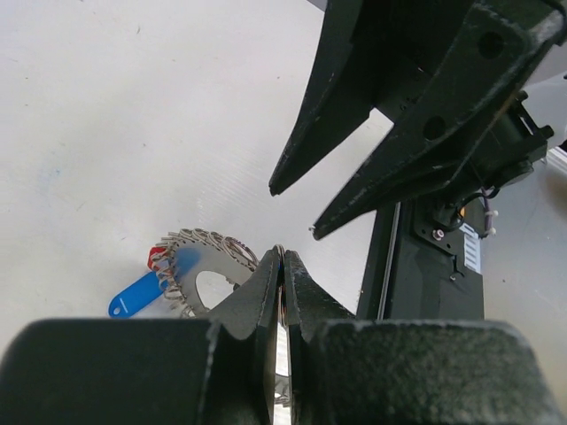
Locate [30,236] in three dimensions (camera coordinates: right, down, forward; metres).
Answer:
(-0.190, 0.014, 0.257)

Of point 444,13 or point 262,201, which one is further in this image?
point 262,201

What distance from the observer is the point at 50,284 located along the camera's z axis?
249 mm

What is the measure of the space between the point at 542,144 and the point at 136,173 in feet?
1.298

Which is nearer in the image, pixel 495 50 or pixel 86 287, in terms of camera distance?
pixel 495 50

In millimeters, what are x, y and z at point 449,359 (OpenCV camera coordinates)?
(15, 13, 31)

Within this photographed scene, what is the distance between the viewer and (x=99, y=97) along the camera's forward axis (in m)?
0.334

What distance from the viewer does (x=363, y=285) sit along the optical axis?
14.56 inches

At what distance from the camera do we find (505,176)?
37.9 centimetres

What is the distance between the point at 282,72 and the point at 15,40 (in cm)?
28.9

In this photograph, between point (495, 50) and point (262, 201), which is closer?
point (495, 50)

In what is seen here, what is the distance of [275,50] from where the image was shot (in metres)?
0.481

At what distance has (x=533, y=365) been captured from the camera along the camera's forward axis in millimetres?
31

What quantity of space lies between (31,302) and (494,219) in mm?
570

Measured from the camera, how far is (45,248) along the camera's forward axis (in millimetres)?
258

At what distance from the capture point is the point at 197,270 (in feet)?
0.730

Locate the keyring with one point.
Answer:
(190, 266)

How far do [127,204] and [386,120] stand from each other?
380 millimetres
